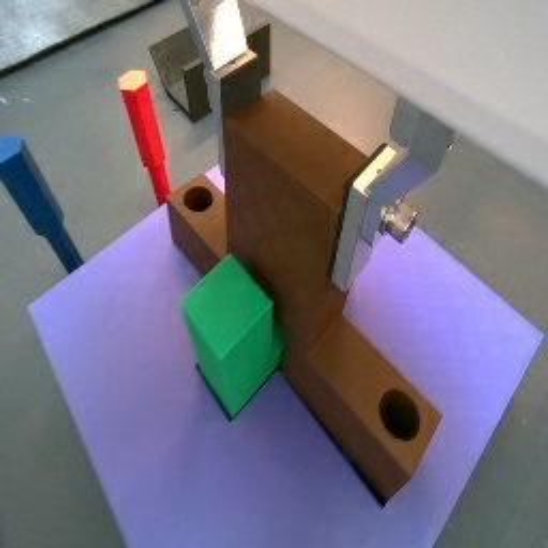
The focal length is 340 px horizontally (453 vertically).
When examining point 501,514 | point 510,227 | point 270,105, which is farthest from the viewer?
point 510,227

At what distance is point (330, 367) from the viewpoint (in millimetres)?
169

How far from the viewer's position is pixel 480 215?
0.317m

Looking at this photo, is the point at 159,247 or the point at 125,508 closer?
the point at 125,508

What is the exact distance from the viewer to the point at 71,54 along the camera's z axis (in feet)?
1.509

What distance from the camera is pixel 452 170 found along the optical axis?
34.4cm

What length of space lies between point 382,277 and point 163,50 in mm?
338

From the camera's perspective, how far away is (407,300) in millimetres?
214

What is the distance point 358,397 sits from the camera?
0.162 metres

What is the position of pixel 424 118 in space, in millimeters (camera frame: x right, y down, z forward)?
(41, -31, 88)

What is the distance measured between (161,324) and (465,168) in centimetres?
32.3

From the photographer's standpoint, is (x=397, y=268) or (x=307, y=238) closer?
(x=307, y=238)

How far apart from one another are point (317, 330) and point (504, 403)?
0.113m

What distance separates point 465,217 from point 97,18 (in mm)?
519

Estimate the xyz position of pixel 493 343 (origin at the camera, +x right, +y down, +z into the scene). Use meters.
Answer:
(0.136, 0.030, 0.199)

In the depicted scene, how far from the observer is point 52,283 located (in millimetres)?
289

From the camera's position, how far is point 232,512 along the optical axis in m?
0.161

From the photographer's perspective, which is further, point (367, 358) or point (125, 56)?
point (125, 56)

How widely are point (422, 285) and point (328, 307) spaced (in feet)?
0.315

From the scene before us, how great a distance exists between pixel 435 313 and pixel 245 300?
13.0 cm

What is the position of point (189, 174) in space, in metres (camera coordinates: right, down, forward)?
(-0.081, -0.080, 0.348)

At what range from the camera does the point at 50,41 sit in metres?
0.453

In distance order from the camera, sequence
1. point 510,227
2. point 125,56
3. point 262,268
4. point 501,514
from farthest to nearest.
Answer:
point 125,56, point 510,227, point 501,514, point 262,268
